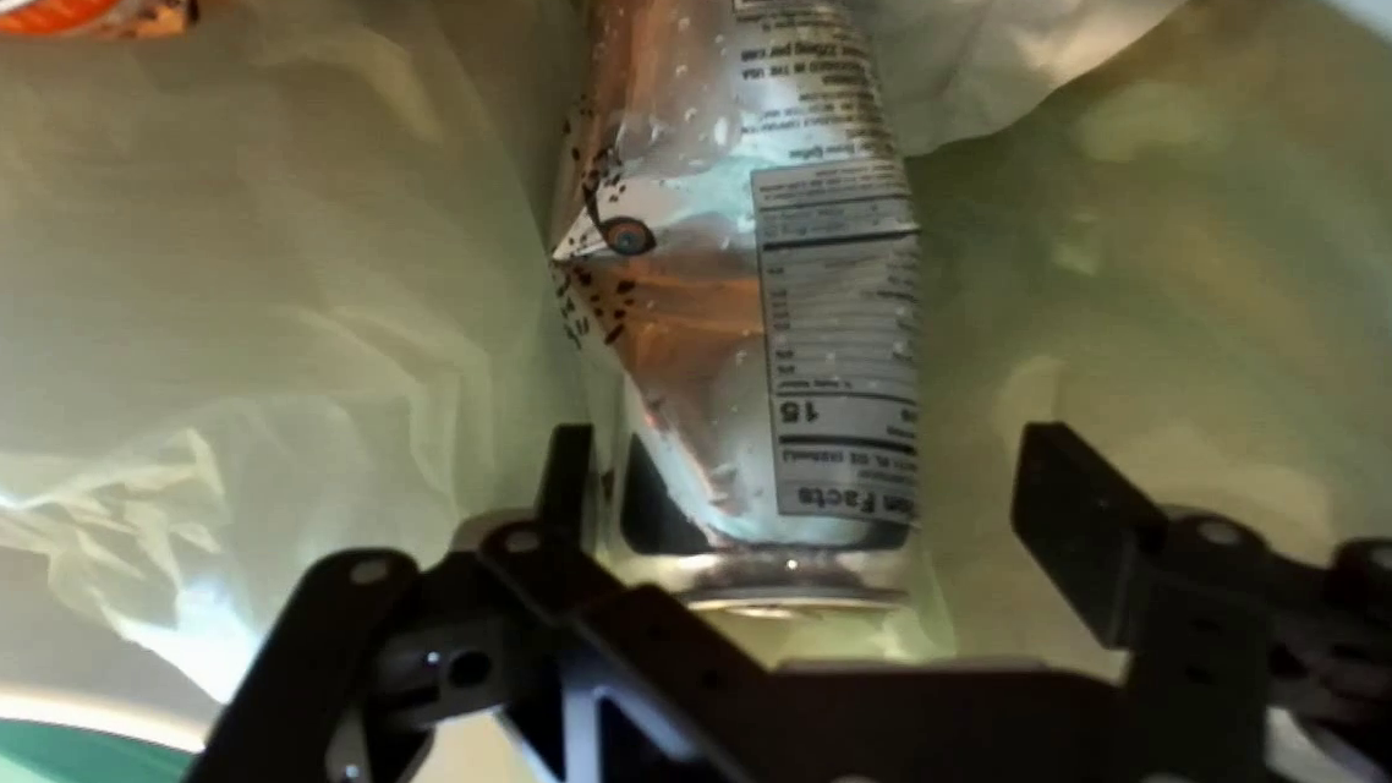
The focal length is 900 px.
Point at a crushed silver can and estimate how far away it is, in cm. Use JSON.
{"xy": [734, 225], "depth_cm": 15.4}
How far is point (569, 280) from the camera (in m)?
0.161
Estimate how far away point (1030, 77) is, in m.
0.199
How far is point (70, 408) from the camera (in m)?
0.130
